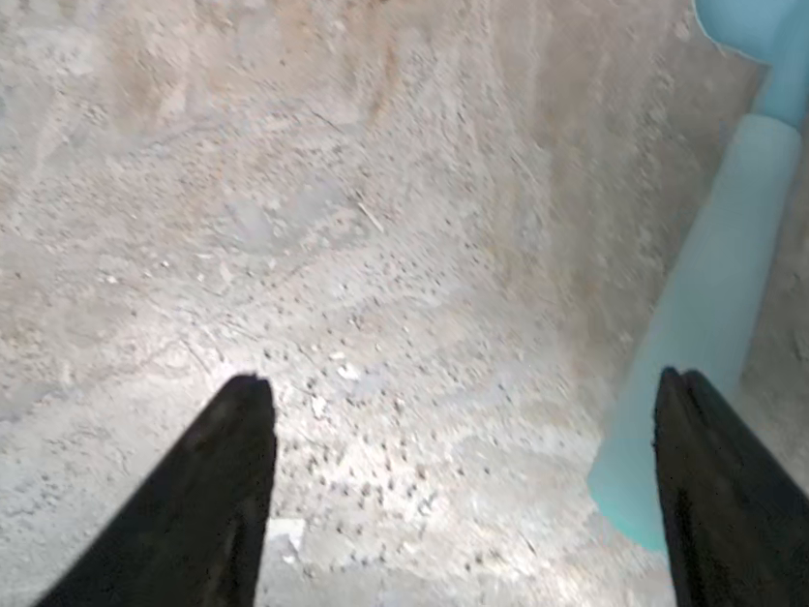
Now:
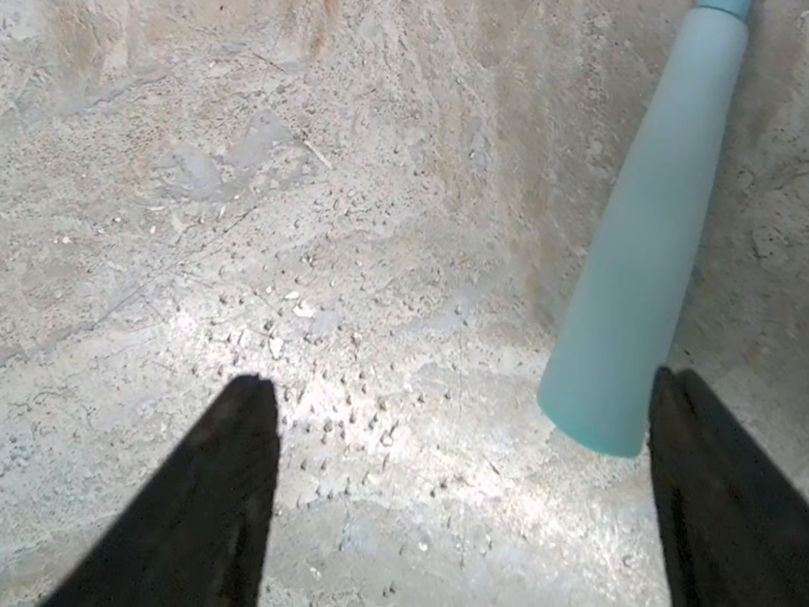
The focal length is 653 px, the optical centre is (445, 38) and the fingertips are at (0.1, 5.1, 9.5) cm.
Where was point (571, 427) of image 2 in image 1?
[612, 512]
